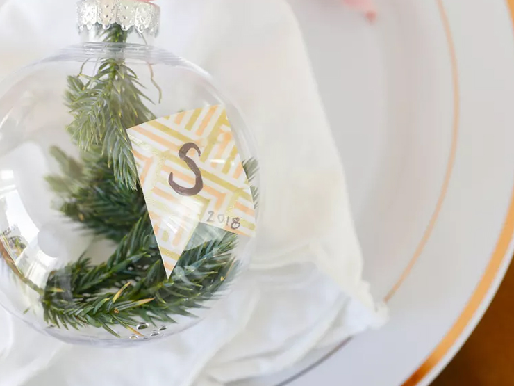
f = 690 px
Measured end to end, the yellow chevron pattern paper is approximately 0.043 metres.
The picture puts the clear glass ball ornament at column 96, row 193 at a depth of 0.202 metres.
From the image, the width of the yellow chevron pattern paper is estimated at 0.027 metres.
